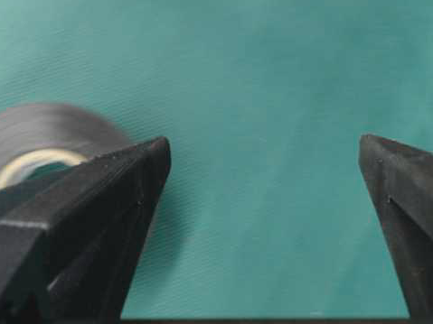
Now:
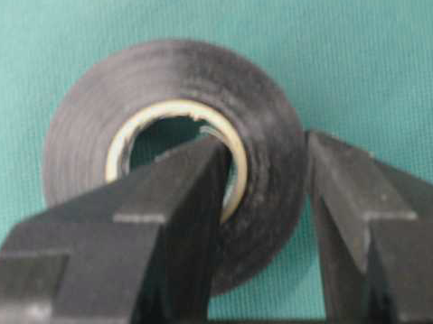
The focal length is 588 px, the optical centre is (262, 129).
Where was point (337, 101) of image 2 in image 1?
[183, 134]
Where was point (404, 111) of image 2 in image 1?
[238, 136]
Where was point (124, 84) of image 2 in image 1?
out of view
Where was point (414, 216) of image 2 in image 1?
on the gripper
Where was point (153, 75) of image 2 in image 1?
[18, 130]
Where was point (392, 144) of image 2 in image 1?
[231, 164]
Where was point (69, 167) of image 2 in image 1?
out of view
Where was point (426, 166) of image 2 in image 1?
[260, 178]
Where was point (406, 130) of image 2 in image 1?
[241, 151]
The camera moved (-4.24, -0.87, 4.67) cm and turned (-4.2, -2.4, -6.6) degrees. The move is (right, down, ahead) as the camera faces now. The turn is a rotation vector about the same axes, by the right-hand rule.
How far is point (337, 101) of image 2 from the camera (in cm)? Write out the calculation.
Same point in image 1: (183, 134)
Lens distortion: small
With the camera's turn undone = (183, 134) rotated by (4.2, 2.4, 6.6) degrees = (210, 83)
Disparity in x = 210 − 337 = -127 px
Pixels from centre = 210 − 262 = -52 px
Depth = (focal length × move right − pixels from centre × move ahead) / disparity = (588 × (-4.24) − (-52) × 4.67) / (-127) = (-2493.12 − (-242.84)) / (-127) = -2250.28 / (-127) = 17.7 cm
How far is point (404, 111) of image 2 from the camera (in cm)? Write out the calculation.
Same point in image 1: (238, 136)
Lens distortion: small
With the camera's turn undone = (238, 136) rotated by (4.2, 2.4, 6.6) degrees = (264, 92)
Disparity in x = 264 − 404 = -140 px
Pixels from centre = 264 − 262 = 2 px
Depth = (focal length × move right − pixels from centre × move ahead) / disparity = (588 × (-4.24) − 2 × 4.67) / (-140) = (-2493.12 − 9.34) / (-140) = -2502.46 / (-140) = 17.9 cm
